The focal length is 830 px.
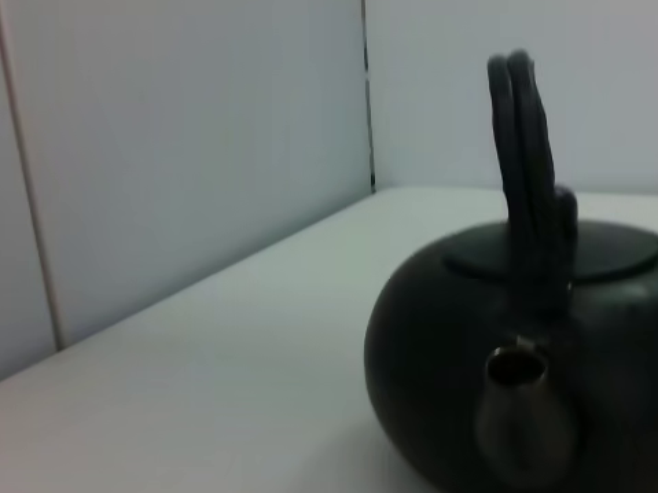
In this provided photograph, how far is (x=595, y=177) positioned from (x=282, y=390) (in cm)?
41.4

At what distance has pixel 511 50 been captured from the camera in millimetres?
704

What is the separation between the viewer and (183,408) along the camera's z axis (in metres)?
0.389

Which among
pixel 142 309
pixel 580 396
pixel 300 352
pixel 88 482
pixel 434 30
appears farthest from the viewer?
pixel 434 30

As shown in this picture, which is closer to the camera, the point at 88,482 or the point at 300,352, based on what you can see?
the point at 88,482

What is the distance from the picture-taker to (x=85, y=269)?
1.586 feet

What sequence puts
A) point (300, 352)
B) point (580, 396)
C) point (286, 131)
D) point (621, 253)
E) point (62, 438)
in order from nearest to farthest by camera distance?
point (580, 396)
point (621, 253)
point (62, 438)
point (300, 352)
point (286, 131)

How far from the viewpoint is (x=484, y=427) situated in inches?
8.94

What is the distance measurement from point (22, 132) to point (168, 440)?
18.6 centimetres

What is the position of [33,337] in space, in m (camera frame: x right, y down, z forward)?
(-0.162, 0.050, 0.455)

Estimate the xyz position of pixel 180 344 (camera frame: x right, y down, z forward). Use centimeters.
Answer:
(-8.3, 5.5, 46.4)

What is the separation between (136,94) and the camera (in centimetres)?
50.7

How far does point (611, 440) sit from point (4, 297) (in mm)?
317

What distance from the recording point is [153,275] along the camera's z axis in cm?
53.4

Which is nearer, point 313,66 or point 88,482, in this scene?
point 88,482

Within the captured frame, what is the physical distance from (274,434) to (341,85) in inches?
16.91

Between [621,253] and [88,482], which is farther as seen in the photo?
[88,482]

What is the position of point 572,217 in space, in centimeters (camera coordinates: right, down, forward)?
(7.9, -0.9, 27.8)

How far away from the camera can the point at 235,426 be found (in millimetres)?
367

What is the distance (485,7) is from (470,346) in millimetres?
507

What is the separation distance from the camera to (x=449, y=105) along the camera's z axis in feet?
2.447

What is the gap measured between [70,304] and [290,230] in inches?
9.23

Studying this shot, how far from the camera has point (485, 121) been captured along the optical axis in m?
0.736
